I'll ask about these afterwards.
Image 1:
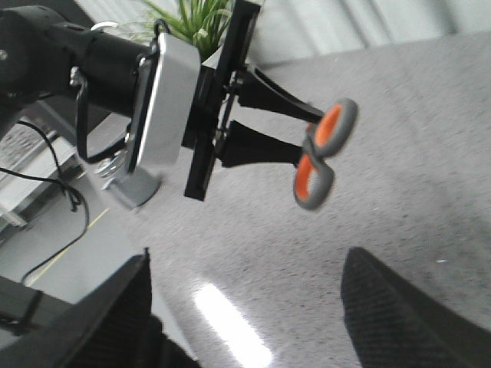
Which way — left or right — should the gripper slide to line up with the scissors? right
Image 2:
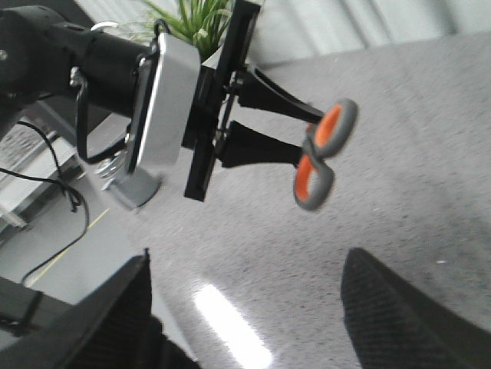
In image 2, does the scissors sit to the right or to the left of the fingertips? right
